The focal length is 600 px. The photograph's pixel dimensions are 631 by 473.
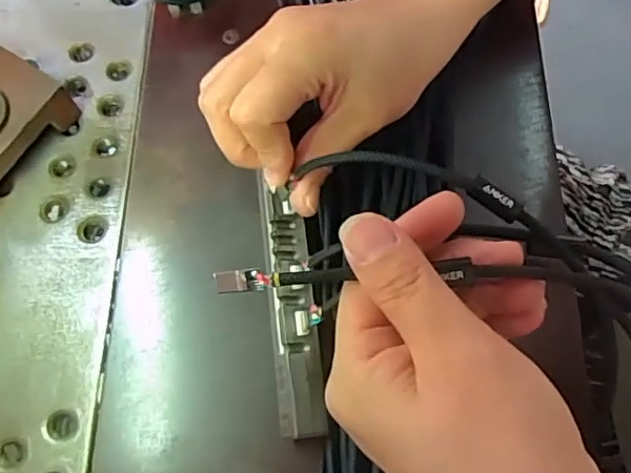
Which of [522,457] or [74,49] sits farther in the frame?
[74,49]

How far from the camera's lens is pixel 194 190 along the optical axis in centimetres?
31.8

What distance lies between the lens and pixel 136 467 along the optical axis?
0.266 metres

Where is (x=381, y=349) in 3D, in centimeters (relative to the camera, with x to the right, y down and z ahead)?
(2.0, 3.4, 18.1)

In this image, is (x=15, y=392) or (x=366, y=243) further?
(x=15, y=392)

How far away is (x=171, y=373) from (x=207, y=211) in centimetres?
8.5

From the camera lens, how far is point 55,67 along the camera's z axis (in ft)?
1.131

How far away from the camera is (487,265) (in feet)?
0.645

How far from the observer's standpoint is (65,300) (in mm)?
295

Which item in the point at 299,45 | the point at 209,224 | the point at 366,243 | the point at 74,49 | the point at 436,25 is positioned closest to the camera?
the point at 366,243

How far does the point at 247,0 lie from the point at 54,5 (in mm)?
115

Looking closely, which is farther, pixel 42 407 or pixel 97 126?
pixel 97 126

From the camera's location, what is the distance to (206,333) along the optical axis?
11.41 inches

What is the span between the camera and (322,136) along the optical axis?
0.860ft

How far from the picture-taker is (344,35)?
242 millimetres

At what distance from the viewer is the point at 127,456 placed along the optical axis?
0.268 metres

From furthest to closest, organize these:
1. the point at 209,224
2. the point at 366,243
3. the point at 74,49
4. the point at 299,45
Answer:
the point at 74,49
the point at 209,224
the point at 299,45
the point at 366,243

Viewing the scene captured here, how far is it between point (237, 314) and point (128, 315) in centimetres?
5.3

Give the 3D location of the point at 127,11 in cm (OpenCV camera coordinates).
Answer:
(-11.1, -13.4, 35.7)

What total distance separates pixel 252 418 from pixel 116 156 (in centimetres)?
15.7

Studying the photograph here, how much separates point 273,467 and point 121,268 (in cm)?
12.3

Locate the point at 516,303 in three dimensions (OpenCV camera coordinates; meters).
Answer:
(0.069, 0.023, 0.203)

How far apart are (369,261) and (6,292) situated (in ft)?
0.673
